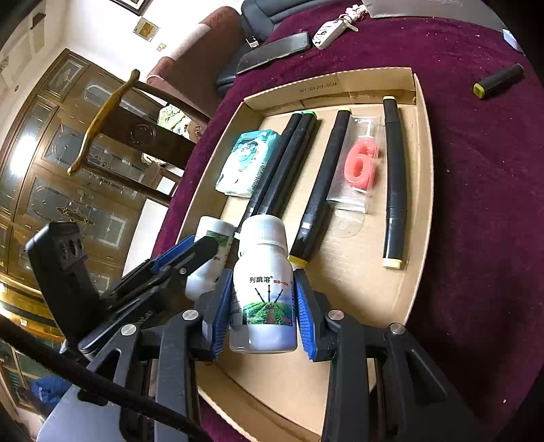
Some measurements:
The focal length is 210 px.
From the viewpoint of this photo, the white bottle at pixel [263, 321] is 3.6in away.
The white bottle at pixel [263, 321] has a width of 1.2in.
